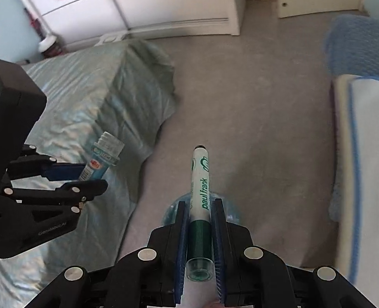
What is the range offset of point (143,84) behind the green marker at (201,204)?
82.4 cm
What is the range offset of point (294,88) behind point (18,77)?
101.5 cm
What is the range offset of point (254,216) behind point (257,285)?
82.3 cm
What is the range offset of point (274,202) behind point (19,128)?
79.6 cm
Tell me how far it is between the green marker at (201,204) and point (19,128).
10.3 cm
